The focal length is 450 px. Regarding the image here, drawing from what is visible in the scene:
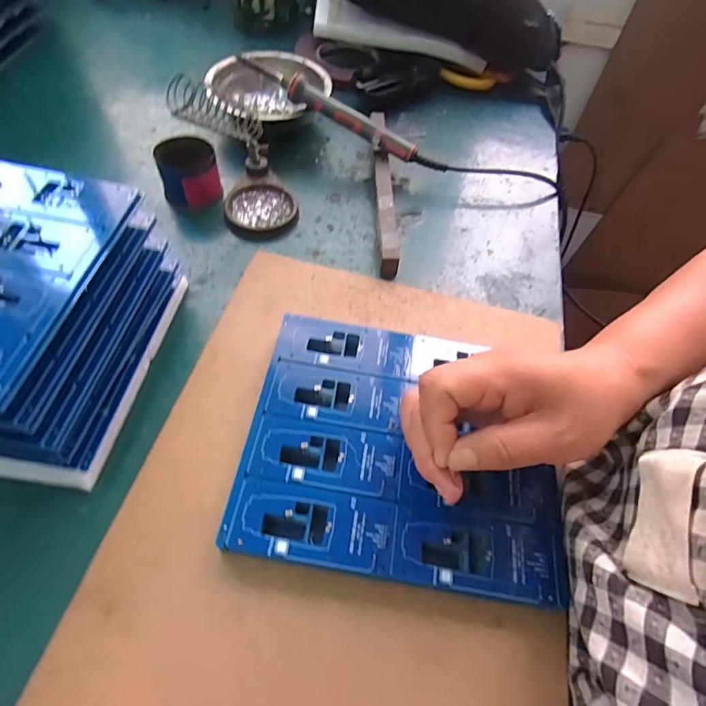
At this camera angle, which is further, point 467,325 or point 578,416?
point 467,325

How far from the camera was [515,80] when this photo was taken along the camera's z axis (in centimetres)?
54.8

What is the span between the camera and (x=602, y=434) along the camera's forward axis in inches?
8.55

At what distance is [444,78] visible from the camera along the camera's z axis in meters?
0.547

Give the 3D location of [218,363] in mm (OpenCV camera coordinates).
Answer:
(-98, 8, 324)

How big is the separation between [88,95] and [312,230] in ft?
1.095

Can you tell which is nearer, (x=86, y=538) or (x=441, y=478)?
(x=441, y=478)

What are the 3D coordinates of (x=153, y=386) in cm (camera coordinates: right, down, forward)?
(-14.1, 2.3, 31.5)

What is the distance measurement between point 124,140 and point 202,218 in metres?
0.160

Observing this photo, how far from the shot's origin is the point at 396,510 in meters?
0.258

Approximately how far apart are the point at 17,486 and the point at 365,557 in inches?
8.49

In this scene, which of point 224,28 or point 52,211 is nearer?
point 52,211

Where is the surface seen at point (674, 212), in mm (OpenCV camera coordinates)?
(565, -246, 783)

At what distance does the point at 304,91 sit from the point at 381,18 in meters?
0.194

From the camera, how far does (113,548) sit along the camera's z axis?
0.832 feet

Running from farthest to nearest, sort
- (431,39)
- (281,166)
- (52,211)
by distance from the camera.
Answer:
(431,39)
(281,166)
(52,211)

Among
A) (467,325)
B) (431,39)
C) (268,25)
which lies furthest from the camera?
(268,25)

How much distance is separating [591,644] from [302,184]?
413 mm

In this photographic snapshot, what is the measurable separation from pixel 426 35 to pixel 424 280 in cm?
34.4

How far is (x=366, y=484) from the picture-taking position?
26.5 centimetres

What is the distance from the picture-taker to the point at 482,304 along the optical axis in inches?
14.74

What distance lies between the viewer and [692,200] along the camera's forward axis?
2.489 feet

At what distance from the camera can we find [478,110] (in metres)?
0.541
